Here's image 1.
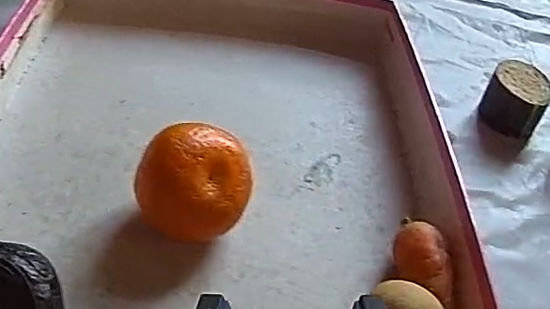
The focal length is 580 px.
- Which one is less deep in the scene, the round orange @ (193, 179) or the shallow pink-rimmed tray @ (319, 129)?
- The round orange
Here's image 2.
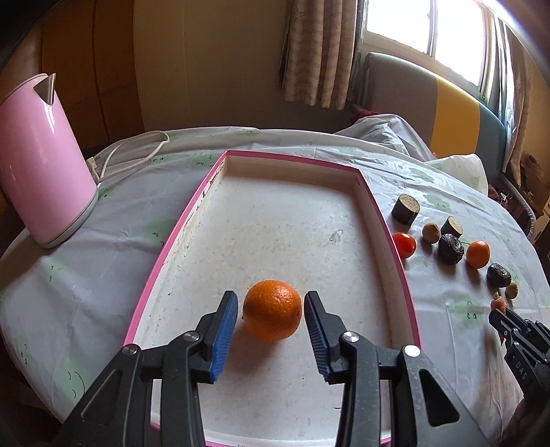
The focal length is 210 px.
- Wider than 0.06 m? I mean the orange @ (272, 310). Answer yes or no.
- No
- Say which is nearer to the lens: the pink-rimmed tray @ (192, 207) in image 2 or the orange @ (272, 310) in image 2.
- The orange
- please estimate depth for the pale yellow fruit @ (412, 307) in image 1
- 0.172 m
